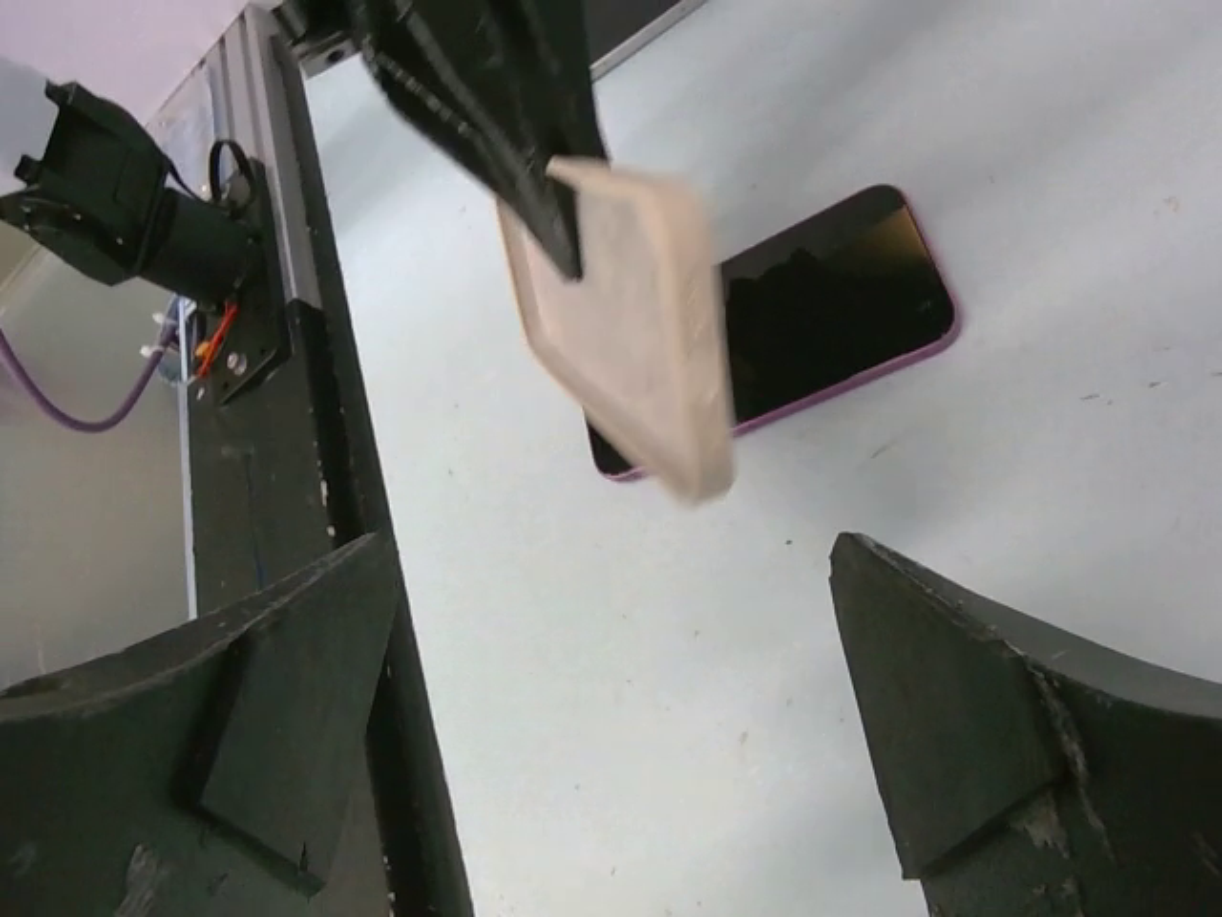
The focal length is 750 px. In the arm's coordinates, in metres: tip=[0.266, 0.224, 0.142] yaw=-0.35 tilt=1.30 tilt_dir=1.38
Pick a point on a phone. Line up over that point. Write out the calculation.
Phone: pixel (837, 300)
Going straight down, the gripper lands at: (811, 631)
Error right in the image ~ 0.025 m
Error up in the image ~ 0.116 m
Image right, in the arm's axes = (cos(yaw), sin(yaw)) = (cos(-0.35), sin(-0.35)) = (0.939, -0.343)
Image up, in the arm's axes = (-sin(yaw), cos(yaw)) = (0.343, 0.939)
Move = error right * image right + error up * image up = 0.025 * (0.939, -0.343) + 0.116 * (0.343, 0.939) = (0.063, 0.100) m
Target = tip + move = (0.266, 0.224) + (0.063, 0.100) = (0.329, 0.324) m
Length of the move = sqrt(0.063**2 + 0.100**2) = 0.118 m
Lined up already (within 0.02 m)? 0.118 >= 0.02, so no
